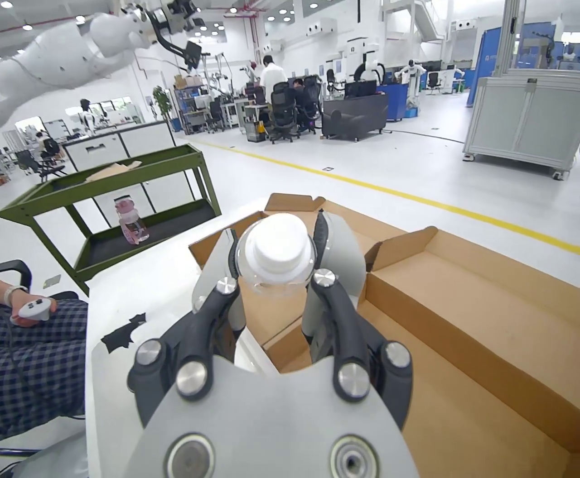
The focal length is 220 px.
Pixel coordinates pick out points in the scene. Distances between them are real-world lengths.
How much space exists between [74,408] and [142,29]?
0.874 meters

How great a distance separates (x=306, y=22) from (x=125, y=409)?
721.6 cm

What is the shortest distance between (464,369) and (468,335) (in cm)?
6.1

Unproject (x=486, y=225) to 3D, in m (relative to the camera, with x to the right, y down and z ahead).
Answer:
(1.370, -0.025, 1.347)

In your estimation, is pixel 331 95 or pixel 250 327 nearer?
pixel 250 327

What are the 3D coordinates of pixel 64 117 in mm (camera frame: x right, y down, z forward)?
(-4664, -2412, 4354)

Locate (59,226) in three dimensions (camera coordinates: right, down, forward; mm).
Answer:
(-2406, -36, 2236)

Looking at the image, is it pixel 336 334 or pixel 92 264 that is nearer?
pixel 336 334

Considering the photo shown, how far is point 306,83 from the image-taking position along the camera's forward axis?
3519 mm

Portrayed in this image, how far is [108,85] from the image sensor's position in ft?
15.304

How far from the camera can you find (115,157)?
1441mm

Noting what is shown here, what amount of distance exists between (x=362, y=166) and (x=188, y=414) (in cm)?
267.9

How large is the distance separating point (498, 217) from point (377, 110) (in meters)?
2.498

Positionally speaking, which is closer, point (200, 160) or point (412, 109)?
point (200, 160)

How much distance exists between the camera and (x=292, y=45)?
5.474 metres

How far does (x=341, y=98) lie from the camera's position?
3231 millimetres

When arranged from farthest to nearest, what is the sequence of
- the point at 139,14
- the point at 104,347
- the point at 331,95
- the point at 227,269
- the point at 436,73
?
1. the point at 436,73
2. the point at 331,95
3. the point at 139,14
4. the point at 104,347
5. the point at 227,269

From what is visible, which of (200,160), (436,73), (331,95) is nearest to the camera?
(200,160)

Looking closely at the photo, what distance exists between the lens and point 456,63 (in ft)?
14.291

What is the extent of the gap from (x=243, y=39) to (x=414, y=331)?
7679mm

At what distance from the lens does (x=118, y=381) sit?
0.991ft

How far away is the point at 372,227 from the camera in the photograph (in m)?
0.573

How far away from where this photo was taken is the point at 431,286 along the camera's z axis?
33.6 centimetres
